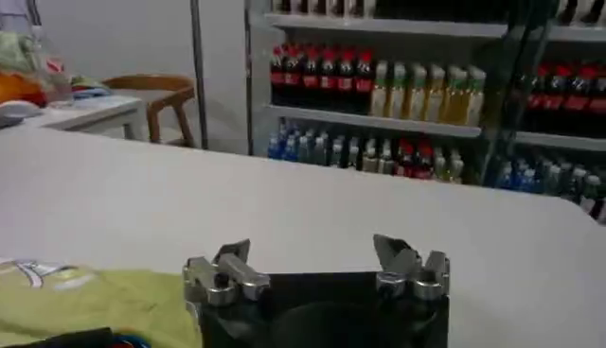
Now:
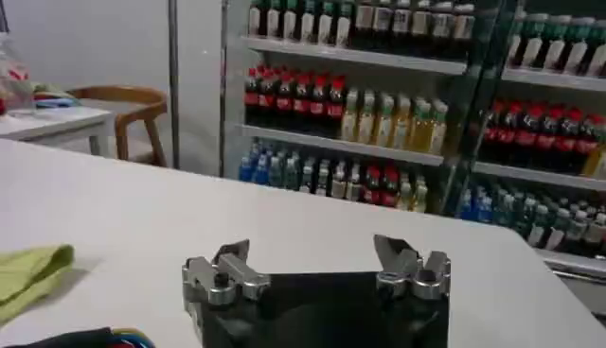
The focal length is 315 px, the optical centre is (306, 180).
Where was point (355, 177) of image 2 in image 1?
[386, 153]
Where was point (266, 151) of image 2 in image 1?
[294, 131]
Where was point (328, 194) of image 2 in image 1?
[358, 170]
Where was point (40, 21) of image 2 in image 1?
[70, 15]
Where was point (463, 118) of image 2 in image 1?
[503, 85]
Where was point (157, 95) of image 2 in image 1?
[184, 81]
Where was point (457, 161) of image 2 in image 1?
[497, 132]
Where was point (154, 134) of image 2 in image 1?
[183, 119]
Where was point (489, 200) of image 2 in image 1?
[531, 173]
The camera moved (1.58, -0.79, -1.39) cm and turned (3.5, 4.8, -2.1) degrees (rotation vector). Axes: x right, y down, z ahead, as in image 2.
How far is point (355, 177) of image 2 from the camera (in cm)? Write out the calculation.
Match in image 1: (386, 153)
Lens distortion: small
Without the rotation = (386, 153) rotated by (-3.5, -4.8, 2.1) degrees = (359, 175)
Disparity in x = 359 - 355 = 4 px, too small to triangulate
Estimated depth ~ 136.8 cm
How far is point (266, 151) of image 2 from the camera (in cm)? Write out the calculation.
Match in image 1: (294, 131)
Lens distortion: small
Without the rotation = (294, 131) rotated by (-3.5, -4.8, 2.1) degrees = (269, 149)
Disparity in x = 269 - 266 = 3 px, too small to triangulate
Estimated depth ~ 155.2 cm
